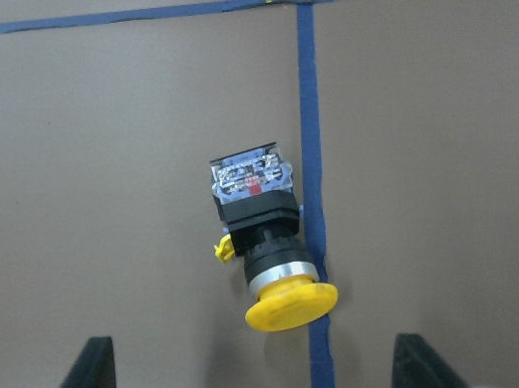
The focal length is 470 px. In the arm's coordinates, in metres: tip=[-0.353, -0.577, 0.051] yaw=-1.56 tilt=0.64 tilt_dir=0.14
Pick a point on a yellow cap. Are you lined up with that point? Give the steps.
Yellow cap: pixel (294, 300)
Going straight down, the gripper lands at: (259, 370)
Error right in the image ≈ 0.016 m
Error up in the image ≈ 0.020 m
Image right, in the arm's axes = (cos(yaw), sin(yaw)) = (cos(-1.56), sin(-1.56)) = (0.011, -1.000)
Image up, in the arm's axes = (-sin(yaw), cos(yaw)) = (1.000, 0.011)
Move = error right × image right + error up × image up = 0.016 × (0.011, -1.000) + 0.020 × (1.000, 0.011) = (0.020, -0.016) m
Target = tip + move = (-0.353, -0.577) + (0.020, -0.016) = (-0.333, -0.593) m
Distance to move = √(0.020² + (-0.016)²) = 0.026 m
Lined up (within 0.02 m)? 0.026 ≥ 0.02, so no
